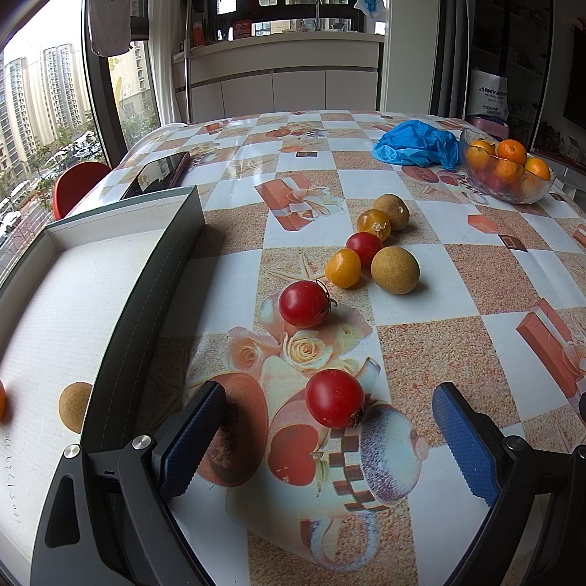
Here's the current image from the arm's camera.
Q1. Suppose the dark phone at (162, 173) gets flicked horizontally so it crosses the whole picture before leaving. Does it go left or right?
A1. Right

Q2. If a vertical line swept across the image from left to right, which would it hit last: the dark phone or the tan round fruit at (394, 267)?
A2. The tan round fruit

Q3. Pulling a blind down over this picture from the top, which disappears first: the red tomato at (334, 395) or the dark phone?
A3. The dark phone

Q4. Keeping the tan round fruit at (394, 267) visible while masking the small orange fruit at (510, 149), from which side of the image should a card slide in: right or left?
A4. Right

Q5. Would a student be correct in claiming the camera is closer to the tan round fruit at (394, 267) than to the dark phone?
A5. Yes

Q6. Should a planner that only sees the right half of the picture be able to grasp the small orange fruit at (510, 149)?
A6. Yes

